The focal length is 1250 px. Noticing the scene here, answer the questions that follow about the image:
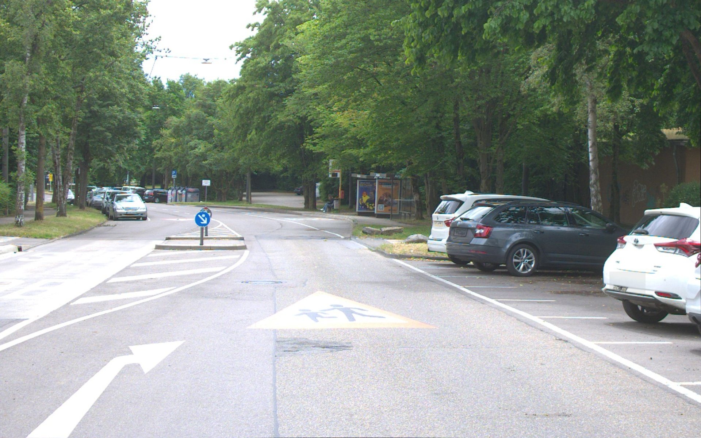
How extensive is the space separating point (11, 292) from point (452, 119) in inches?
1410

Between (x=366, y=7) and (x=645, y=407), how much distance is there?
37396 mm

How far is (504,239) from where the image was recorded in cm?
2399

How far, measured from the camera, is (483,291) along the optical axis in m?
19.8

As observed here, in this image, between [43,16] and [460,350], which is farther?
[43,16]

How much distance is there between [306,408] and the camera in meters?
8.99

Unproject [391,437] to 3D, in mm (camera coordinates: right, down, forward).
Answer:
(277, 1415, 7985)

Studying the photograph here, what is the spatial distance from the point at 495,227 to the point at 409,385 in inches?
555

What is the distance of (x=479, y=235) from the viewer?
79.7 feet

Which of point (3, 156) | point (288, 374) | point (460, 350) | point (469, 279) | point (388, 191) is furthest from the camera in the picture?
point (388, 191)

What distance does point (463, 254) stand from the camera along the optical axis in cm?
2431

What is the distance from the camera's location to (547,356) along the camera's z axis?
1202cm

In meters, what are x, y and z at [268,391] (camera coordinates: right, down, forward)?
(-0.61, 1.35, 9.67)

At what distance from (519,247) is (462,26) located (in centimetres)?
433

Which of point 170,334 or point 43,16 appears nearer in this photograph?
point 170,334

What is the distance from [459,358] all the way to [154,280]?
1031 cm

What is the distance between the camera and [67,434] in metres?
7.88

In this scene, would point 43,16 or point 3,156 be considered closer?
point 43,16

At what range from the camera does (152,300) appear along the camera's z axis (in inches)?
680

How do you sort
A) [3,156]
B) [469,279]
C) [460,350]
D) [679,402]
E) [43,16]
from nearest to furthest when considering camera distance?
[679,402] → [460,350] → [469,279] → [43,16] → [3,156]

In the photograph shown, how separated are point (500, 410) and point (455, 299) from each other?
30.4 ft

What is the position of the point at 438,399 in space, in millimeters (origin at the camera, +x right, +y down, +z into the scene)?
(683, 1392, 9481)

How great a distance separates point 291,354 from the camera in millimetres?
11937
